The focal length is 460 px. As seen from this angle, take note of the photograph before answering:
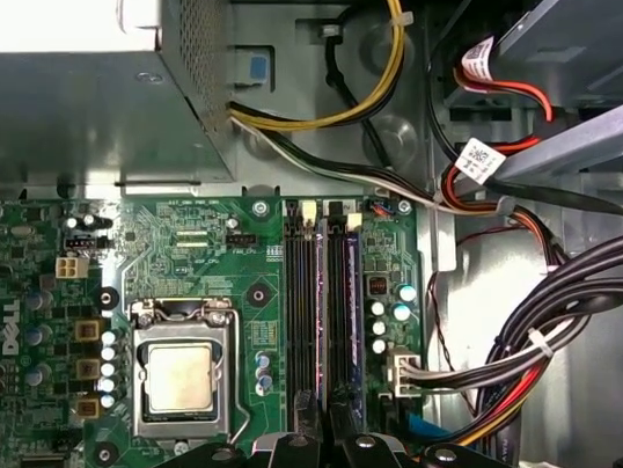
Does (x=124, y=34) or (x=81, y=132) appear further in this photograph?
(x=81, y=132)

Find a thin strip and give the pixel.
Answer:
(322,292)

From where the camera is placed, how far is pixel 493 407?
0.595 ft

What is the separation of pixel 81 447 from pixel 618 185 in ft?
0.896

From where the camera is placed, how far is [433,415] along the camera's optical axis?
0.239m

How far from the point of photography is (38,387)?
21.7 cm

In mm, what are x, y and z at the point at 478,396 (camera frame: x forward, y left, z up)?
(191, -69, -67)

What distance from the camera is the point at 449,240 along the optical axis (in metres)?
0.241

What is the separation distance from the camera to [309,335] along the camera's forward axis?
0.224m

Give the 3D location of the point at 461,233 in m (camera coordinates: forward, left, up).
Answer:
(0.249, -0.080, 0.000)

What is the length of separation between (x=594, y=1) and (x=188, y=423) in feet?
0.760

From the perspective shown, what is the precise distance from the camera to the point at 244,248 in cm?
22.9

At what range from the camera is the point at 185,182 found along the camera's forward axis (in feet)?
0.768

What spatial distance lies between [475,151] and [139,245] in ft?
0.525

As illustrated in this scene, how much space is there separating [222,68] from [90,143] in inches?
2.67

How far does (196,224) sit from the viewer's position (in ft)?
0.749

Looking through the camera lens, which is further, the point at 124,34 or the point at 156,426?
the point at 156,426

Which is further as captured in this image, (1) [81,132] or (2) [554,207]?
(2) [554,207]
